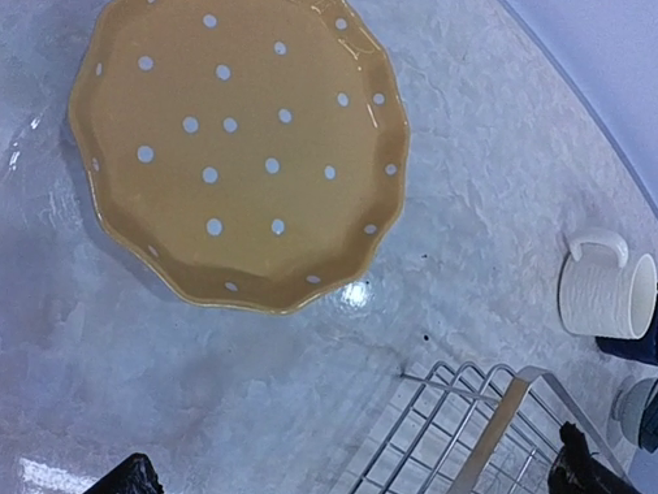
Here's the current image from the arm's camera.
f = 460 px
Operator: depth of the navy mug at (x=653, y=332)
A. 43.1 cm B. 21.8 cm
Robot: A
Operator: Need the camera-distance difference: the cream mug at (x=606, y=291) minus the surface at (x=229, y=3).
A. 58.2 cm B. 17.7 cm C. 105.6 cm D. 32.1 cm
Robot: B
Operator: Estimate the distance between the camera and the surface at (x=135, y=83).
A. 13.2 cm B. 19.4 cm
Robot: B
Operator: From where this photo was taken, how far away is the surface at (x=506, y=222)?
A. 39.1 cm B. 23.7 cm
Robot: A
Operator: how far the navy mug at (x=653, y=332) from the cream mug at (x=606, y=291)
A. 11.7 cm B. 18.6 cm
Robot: A
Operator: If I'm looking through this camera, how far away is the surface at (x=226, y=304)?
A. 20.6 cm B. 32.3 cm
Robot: A
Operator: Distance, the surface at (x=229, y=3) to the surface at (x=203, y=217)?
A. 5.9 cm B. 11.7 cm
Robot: B
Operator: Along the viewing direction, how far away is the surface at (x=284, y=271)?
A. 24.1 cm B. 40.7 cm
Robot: A
